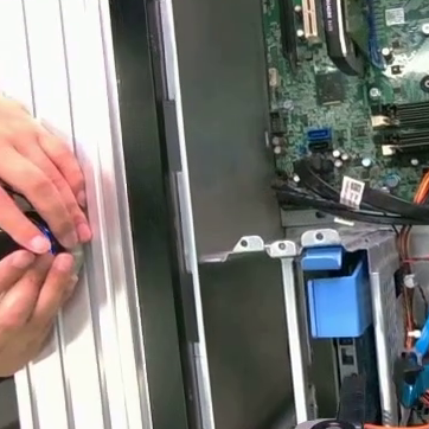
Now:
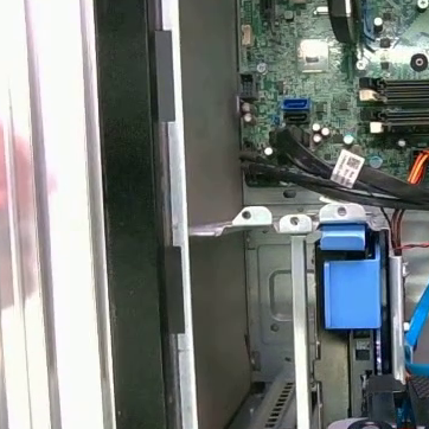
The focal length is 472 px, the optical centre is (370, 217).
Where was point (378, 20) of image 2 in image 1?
[385, 50]
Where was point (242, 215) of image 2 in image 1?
[240, 243]
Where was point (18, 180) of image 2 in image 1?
[106, 216]
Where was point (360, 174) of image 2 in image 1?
[364, 197]
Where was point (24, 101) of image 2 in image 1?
[107, 150]
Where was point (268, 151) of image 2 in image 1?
[296, 178]
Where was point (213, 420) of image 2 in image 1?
[248, 416]
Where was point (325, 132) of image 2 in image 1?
[344, 157]
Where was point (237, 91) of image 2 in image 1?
[267, 128]
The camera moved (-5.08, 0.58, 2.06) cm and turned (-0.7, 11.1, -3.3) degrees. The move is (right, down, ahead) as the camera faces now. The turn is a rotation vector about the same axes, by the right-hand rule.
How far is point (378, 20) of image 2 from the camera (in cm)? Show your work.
Match in image 1: (385, 50)
Lens distortion: small
Without the rotation = (385, 50) rotated by (0.7, -11.1, 3.3) degrees = (303, 40)
Shift in x = 303 - 378 = -75 px
Pixels from centre = 303 - 370 = -67 px
Depth = (focal length · move right - pixels from centre · move ahead) / shift = (472 · (-5.08) - (-67) · 2.06) / (-75) = (-2397.76 - (-138.02)) / (-75) = -2259.74 / (-75) = 30.1 cm
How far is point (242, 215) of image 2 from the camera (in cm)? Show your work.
Match in image 1: (240, 243)
Lens distortion: small
Without the rotation = (240, 243) rotated by (0.7, -11.1, 3.3) degrees = (134, 228)
Shift in x = 134 - 242 = -108 px
Pixels from centre = 134 - 370 = -236 px
Depth = (focal length · move right - pixels from centre · move ahead) / shift = (472 · (-5.08) - (-236) · 2.06) / (-108) = (-2397.76 - (-486.16)) / (-108) = -1911.6 / (-108) = 17.7 cm
